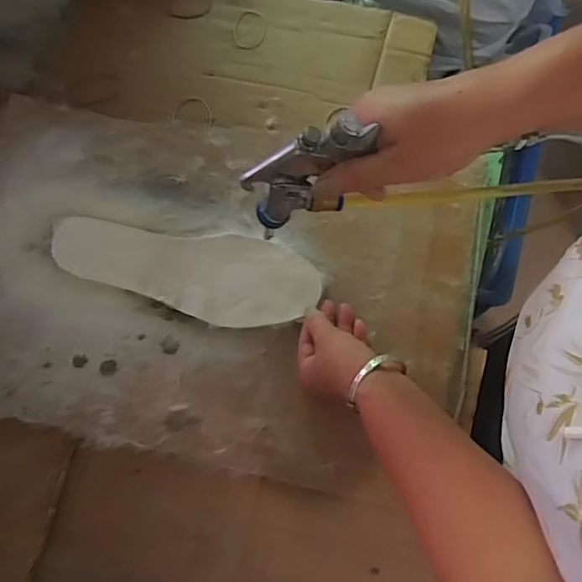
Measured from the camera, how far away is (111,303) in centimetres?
54.6

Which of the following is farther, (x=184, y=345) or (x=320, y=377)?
(x=184, y=345)

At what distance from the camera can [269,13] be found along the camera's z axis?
0.638 metres

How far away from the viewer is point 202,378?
0.528 meters

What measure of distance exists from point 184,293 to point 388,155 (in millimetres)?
290

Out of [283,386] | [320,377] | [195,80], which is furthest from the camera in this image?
[195,80]

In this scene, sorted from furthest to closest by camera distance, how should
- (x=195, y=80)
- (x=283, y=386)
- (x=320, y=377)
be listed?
1. (x=195, y=80)
2. (x=283, y=386)
3. (x=320, y=377)

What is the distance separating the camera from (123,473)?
0.505m

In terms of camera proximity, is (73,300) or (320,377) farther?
(73,300)

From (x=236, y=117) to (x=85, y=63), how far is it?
0.217 metres

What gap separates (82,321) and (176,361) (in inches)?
4.35

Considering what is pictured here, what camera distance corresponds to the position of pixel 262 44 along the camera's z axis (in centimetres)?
63.0

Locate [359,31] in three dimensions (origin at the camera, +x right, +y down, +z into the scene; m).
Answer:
(0.083, -0.317, 0.627)

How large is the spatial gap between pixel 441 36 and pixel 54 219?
0.580 metres

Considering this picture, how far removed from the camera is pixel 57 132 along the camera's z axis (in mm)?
585

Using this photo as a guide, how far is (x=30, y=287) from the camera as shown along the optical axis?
552mm

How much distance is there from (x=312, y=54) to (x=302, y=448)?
45.8 cm

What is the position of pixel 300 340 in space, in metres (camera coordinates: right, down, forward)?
(0.010, 0.049, 0.511)

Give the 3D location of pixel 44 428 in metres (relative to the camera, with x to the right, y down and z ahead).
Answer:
(-0.250, 0.140, 0.521)

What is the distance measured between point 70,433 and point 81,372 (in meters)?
0.061

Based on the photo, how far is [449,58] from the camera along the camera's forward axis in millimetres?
785

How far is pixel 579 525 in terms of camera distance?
0.711 feet
